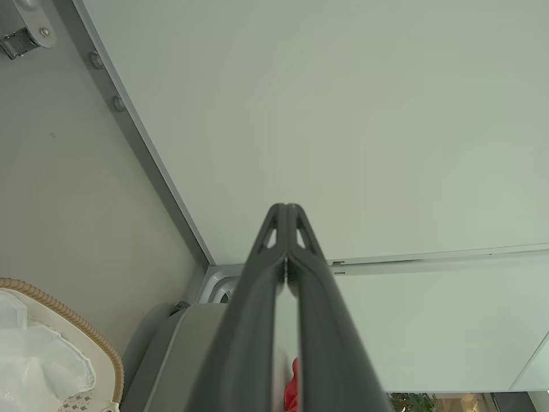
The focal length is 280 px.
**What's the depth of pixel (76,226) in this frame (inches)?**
Estimated at 21.7 in.

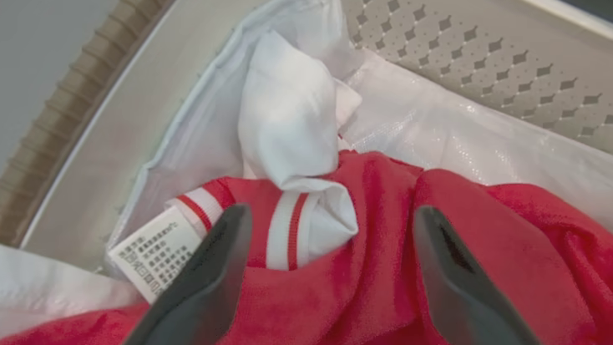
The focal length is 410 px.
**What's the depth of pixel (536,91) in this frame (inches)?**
Estimated at 7.4 in.

